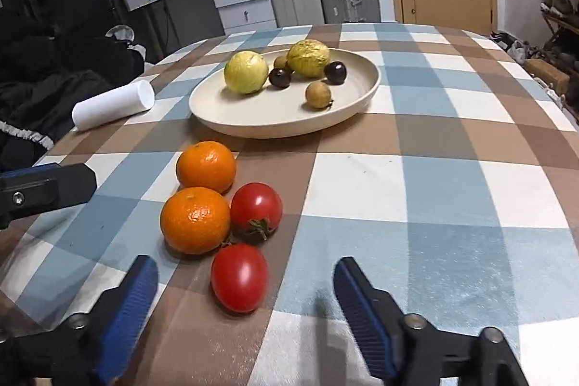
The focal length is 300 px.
Q1. If this photo were turned upside down, which would then appear higher in it: the white roll @ x=133, y=99 or the red tomato @ x=240, y=268?
Options: the white roll | the red tomato
A1. the red tomato

Q2. If a person described the white roll @ x=133, y=99 as being to the left of the red tomato @ x=240, y=268 here, did they get it right?
Options: no | yes
A2. yes

Q3. To approach the white roll @ x=133, y=99 from the side facing the small brown fruit @ x=317, y=92, do I come in from the left or right, in the camera view?
Options: right | left
A3. right

